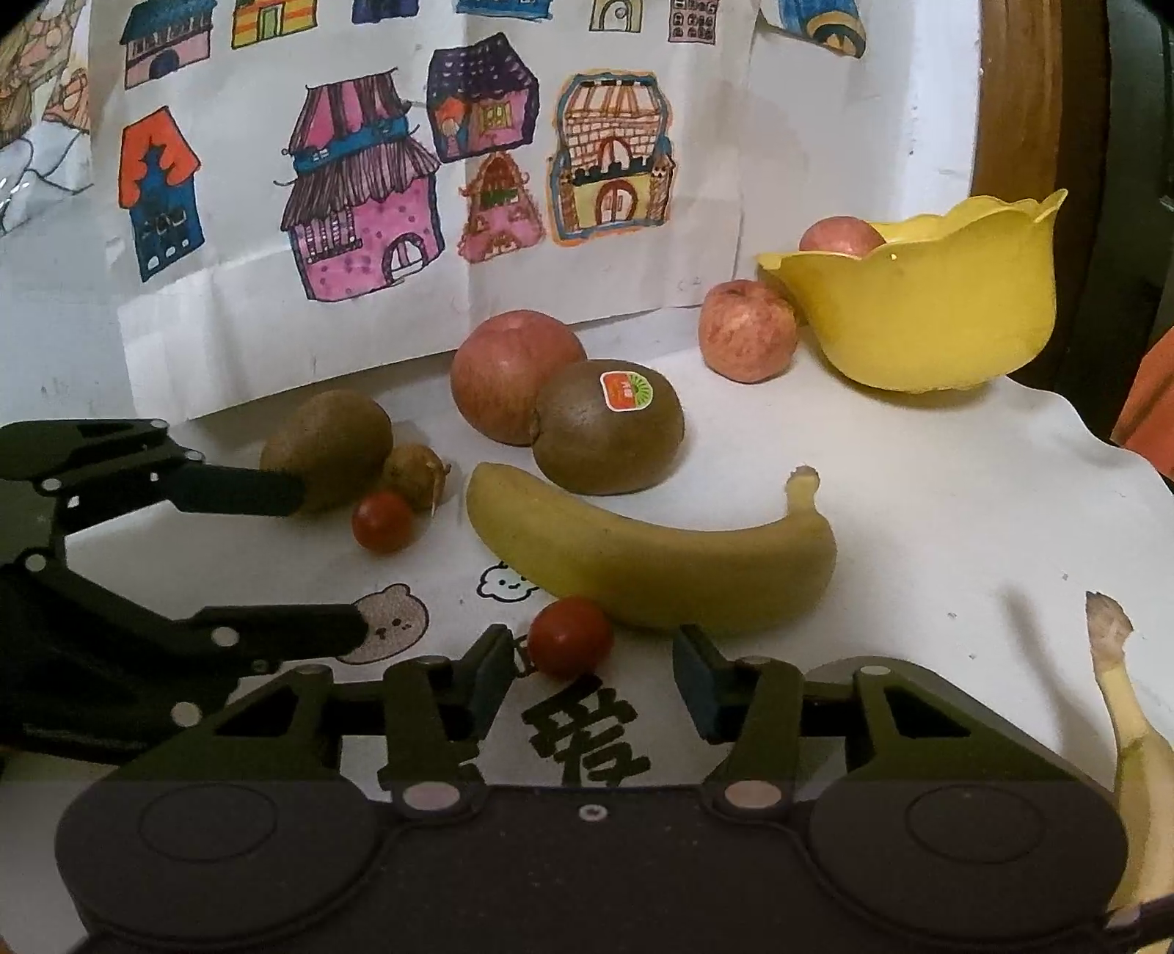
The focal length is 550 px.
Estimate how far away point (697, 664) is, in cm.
11.3
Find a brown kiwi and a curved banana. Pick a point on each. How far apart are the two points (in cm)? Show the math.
Brown kiwi: pixel (609, 422), depth ≈ 20.8 cm
Curved banana: pixel (658, 577), depth ≈ 17.1 cm
Offset in the image plane ≈ 5.6 cm
Depth offset = 20.8 − 17.1 = 3.7 cm
Total distance = √(offset in the image plane² + depth offset²) = √(5.6² + 3.7²) = 6.7 cm
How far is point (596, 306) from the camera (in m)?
0.311
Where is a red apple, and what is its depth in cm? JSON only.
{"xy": [841, 233], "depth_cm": 30.1}
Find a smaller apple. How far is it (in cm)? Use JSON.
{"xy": [748, 329], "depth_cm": 29.0}
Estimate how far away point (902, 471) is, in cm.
25.4
